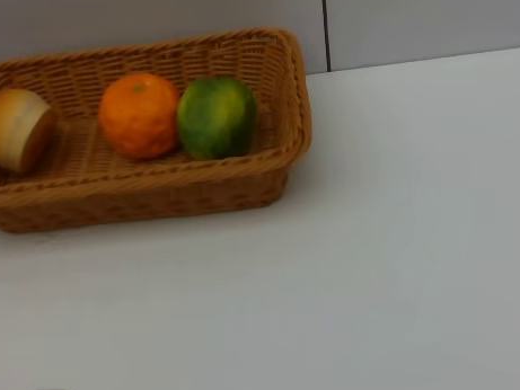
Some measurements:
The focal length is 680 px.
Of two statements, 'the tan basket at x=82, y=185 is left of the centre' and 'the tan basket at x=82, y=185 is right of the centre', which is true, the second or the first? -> the first
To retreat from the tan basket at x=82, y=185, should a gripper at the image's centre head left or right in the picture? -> right
